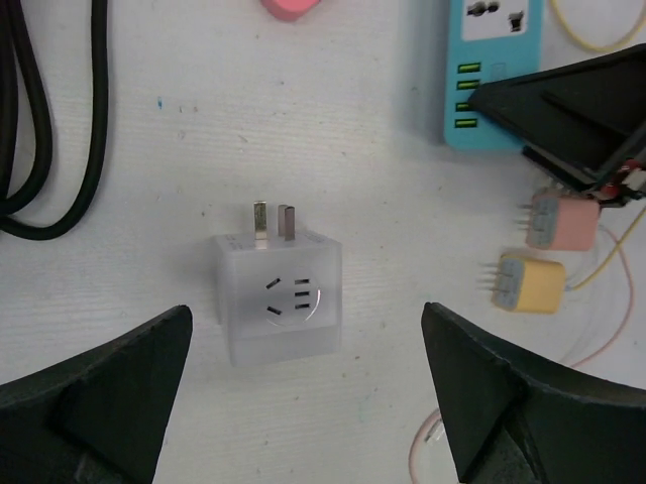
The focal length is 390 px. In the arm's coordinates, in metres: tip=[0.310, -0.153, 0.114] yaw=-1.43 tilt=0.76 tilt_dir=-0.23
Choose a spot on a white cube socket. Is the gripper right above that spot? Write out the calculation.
White cube socket: at (279, 279)
Going straight down, the gripper lands at: (281, 283)
Offset right in the image ≈ -0.002 m
Offset up in the image ≈ 0.002 m
Image right, in the arm's axes = (cos(yaw), sin(yaw)) = (cos(-1.43), sin(-1.43)) = (0.140, -0.990)
Image up, in the arm's axes = (-sin(yaw), cos(yaw)) = (0.990, 0.140)
Move = offset right * image right + offset up * image up = -0.002 * (0.140, -0.990) + 0.002 * (0.990, 0.140) = (0.002, 0.002) m
Target = tip + move = (0.310, -0.153) + (0.002, 0.002) = (0.312, -0.151) m
Length of the move = sqrt(0.002^2 + 0.002^2) = 0.003 m
Lined up (within 0.02 m)? 0.003 < 0.02, so yes
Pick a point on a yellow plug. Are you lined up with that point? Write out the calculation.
Yellow plug: at (530, 284)
Going straight down, the gripper lands at: (281, 283)
Offset right in the image ≈ 0.194 m
Offset up in the image ≈ -0.025 m
Image right, in the arm's axes = (cos(yaw), sin(yaw)) = (cos(-1.43), sin(-1.43)) = (0.140, -0.990)
Image up, in the arm's axes = (-sin(yaw), cos(yaw)) = (0.990, 0.140)
Move = offset right * image right + offset up * image up = 0.194 * (0.140, -0.990) + (-0.025) * (0.990, 0.140) = (0.002, -0.196) m
Target = tip + move = (0.310, -0.153) + (0.002, -0.196) = (0.312, -0.349) m
Length of the move = sqrt(0.002^2 + (-0.196)^2) = 0.196 m
Lined up (within 0.02 m)? 0.196 >= 0.02, so no
